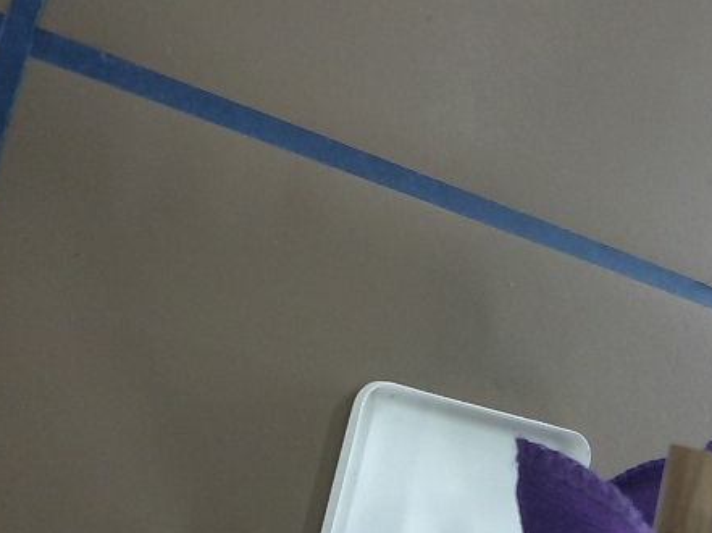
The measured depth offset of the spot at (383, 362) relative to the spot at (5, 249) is 4.6 centimeters.
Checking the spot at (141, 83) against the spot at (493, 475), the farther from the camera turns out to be the spot at (493, 475).
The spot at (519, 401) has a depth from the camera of 30.5 centimeters.
